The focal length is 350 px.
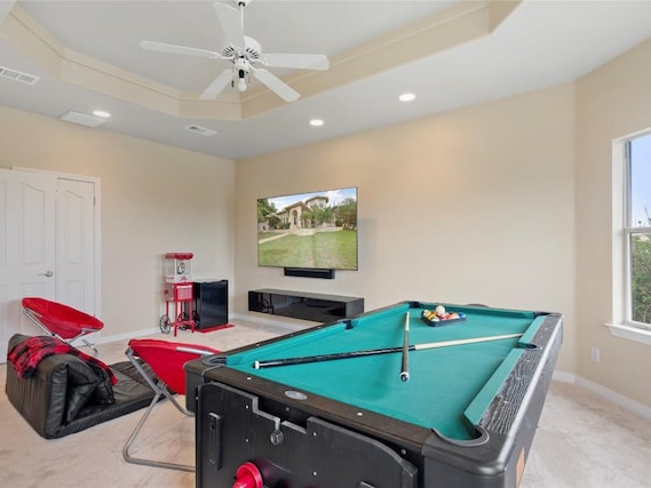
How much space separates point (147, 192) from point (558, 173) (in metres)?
5.01

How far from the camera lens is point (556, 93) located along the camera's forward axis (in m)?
3.16

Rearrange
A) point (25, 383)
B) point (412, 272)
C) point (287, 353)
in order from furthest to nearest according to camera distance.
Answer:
point (412, 272) > point (25, 383) > point (287, 353)

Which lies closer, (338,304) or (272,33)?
(272,33)

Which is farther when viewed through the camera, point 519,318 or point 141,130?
point 141,130

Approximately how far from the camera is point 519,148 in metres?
3.33

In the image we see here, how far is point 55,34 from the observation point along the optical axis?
9.96 ft

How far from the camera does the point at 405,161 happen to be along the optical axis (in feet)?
13.5

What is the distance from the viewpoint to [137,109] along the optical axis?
3.92 metres

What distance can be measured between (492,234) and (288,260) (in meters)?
2.76

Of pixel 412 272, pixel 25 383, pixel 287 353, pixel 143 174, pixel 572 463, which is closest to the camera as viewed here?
pixel 287 353

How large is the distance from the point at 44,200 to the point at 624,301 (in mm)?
5828

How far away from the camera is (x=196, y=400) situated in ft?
4.12

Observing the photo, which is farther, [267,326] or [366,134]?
[267,326]

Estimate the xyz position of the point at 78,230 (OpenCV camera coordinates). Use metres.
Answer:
(-2.99, -0.17, 4.35)

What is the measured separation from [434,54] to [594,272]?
2.25 metres

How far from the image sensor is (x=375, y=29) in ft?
9.49

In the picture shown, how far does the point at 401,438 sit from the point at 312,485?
1.00 ft

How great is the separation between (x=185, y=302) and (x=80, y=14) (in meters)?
3.65

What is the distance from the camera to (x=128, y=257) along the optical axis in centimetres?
484

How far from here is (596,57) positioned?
271 cm

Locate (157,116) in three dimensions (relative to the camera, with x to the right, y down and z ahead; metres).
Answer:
(-1.92, -1.47, 4.09)

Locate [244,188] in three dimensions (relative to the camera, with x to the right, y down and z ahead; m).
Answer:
(-1.36, -0.94, 5.98)
